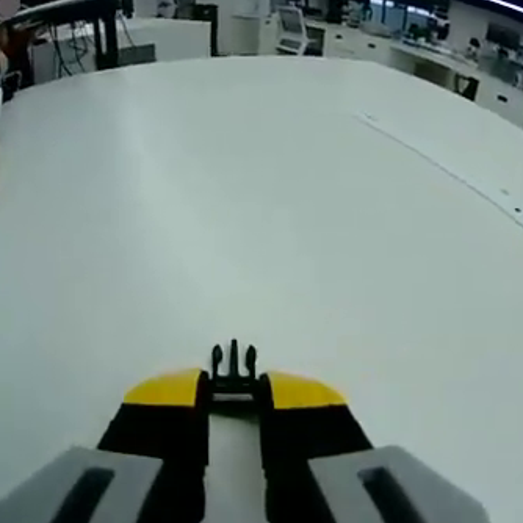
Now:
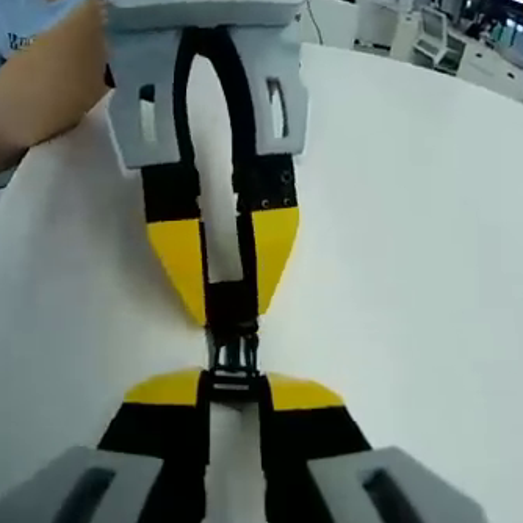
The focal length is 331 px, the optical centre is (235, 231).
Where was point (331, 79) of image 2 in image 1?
[125, 86]
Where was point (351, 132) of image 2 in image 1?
[117, 117]
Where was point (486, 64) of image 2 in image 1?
[346, 43]
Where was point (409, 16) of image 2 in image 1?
[268, 19]
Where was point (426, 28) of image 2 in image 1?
[286, 26]
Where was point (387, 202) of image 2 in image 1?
[123, 151]
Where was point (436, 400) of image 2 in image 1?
[122, 257]
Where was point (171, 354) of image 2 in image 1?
out of view
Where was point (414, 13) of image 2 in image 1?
[272, 15]
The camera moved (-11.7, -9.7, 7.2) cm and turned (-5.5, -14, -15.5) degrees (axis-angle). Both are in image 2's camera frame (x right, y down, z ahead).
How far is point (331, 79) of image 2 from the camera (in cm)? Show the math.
In image 1: (125, 86)
Lens distortion: too large to triangulate
Depth ~ 40.3 cm
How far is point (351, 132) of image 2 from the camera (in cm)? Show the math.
In image 1: (117, 117)
Lens distortion: too large to triangulate
Depth ~ 29.4 cm
